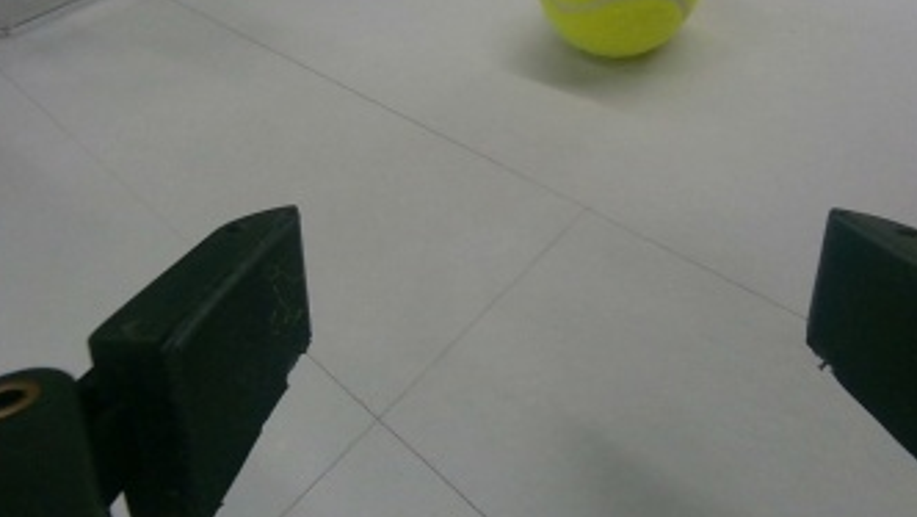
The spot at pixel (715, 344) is 0.000 m above the table.
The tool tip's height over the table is 0.061 m.
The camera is 0.148 m above the table.
